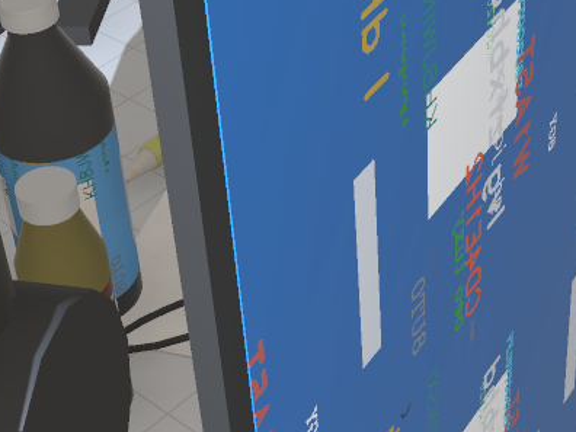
Please tell me whether the block @ (x=86, y=2) or the spot at pixel (x=99, y=261) is farther from the camera. Tell me briefly. Answer: The block @ (x=86, y=2).
What's the distance to the bottle @ (x=58, y=125) from the camera position? Tell me briefly. Answer: About 73.4 cm.
Determine the distance from the bottle @ (x=58, y=125) to the spot at pixel (x=403, y=367). Tell me briefly. Answer: Around 37.3 cm.
What's the camera's distance to the spot at pixel (x=218, y=140)? Tell me briefly. Answer: Depth: 28.4 cm.
What's the depth of the spot at pixel (x=403, y=367) in this frame? Tell me briefly. Answer: Roughly 40.4 cm.
The spot at pixel (x=67, y=303) or the spot at pixel (x=58, y=214), farther from camera? Tell me briefly. Answer: The spot at pixel (x=58, y=214) sits farther back.
